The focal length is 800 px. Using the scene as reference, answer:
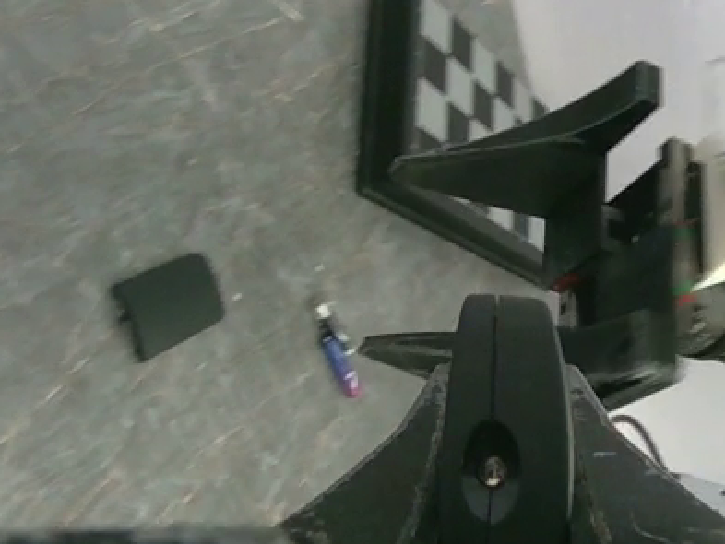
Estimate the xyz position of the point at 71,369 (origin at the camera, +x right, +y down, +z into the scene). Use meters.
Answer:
(-0.124, 0.043, 0.377)

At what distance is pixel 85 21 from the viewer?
0.401m

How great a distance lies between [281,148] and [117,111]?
0.113 m

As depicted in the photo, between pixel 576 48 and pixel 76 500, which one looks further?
pixel 576 48

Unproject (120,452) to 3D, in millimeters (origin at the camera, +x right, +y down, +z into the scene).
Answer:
(-108, 83, 393)

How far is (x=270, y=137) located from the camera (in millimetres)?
492

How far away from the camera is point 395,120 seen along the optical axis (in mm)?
549

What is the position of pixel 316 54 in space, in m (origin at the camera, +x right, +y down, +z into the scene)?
(-0.028, -0.141, 0.534)

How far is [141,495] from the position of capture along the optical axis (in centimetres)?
39.8

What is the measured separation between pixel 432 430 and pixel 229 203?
14.55 inches

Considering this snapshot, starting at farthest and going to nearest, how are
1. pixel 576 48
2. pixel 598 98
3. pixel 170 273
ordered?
pixel 576 48 → pixel 170 273 → pixel 598 98

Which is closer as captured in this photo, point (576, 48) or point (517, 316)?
point (517, 316)

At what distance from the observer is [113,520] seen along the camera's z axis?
386 mm

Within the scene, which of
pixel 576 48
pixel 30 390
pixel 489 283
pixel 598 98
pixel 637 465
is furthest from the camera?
pixel 576 48

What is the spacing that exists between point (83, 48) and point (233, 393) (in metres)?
0.186

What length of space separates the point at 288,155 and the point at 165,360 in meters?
0.151

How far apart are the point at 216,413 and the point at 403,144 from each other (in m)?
0.215

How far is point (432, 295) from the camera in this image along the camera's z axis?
2.027ft

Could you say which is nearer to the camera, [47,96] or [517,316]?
[517,316]

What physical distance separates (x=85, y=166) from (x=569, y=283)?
0.226m

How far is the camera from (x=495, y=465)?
0.299 feet

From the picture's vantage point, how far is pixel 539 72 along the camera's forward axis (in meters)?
0.829

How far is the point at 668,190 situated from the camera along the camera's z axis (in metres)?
0.282
